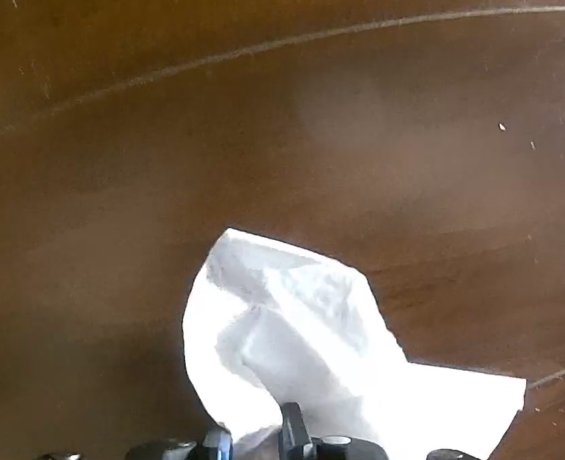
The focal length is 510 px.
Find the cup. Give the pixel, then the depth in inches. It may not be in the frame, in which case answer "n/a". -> n/a
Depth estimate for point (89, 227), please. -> about 6.4 inches
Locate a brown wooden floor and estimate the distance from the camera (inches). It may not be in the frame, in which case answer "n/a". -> (193, 115), 6.5 inches
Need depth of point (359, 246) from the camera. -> about 6.6 inches
